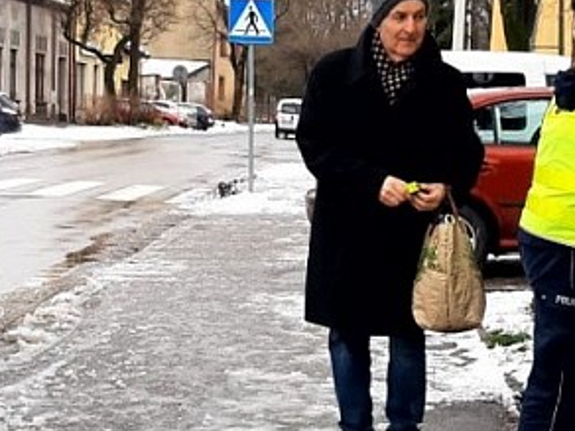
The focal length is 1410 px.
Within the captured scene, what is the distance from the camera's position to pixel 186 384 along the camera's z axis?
7.43m

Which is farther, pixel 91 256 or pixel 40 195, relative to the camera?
pixel 40 195

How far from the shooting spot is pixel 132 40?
62952 millimetres

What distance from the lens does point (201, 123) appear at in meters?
69.2

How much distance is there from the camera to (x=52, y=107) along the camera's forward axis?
229 ft

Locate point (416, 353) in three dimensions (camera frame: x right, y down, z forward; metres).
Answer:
(0.52, 0.56, 5.74)

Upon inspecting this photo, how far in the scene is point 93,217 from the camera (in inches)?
695

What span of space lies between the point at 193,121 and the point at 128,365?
2400 inches

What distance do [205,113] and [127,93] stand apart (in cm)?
554

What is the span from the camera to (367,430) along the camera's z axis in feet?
19.2

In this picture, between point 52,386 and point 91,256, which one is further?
point 91,256

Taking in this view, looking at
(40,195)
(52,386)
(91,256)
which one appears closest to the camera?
(52,386)

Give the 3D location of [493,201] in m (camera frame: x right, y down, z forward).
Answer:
(1.74, -0.11, 12.00)

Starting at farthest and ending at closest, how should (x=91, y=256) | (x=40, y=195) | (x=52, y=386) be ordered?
(x=40, y=195)
(x=91, y=256)
(x=52, y=386)

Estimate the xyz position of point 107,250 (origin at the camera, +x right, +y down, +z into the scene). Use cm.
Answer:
(-178, 35, 1385)

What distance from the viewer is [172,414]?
6.74 m

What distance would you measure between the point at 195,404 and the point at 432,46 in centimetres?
231

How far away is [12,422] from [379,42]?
248 centimetres

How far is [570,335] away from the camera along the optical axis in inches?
189

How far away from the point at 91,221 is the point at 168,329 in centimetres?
821

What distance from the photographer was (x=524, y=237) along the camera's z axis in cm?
494

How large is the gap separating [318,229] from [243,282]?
5.96 meters
